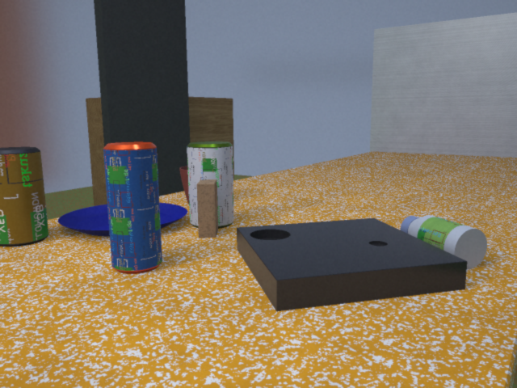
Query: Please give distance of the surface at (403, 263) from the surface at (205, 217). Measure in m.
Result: 0.28
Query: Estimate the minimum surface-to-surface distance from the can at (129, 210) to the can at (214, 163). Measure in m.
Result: 0.14
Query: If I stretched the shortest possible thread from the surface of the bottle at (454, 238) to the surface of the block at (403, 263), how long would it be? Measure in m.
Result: 0.01
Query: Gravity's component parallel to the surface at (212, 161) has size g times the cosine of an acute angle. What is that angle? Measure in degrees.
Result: 0
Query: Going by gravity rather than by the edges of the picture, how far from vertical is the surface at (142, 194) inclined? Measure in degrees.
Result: 0
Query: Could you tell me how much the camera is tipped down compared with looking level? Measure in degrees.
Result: 10
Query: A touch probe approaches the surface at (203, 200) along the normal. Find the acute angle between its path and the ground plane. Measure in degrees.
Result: 0
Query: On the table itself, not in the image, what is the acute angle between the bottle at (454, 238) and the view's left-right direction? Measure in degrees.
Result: 70
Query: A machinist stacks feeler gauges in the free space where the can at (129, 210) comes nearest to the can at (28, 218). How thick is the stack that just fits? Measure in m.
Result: 0.15
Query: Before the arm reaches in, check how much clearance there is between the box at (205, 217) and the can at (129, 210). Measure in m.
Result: 0.10
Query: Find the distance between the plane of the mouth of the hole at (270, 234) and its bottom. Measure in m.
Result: 0.01
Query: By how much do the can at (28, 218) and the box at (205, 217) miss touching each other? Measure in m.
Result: 0.20
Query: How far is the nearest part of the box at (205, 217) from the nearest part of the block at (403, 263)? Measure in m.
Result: 0.06
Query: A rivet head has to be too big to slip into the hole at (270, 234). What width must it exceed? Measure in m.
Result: 0.05
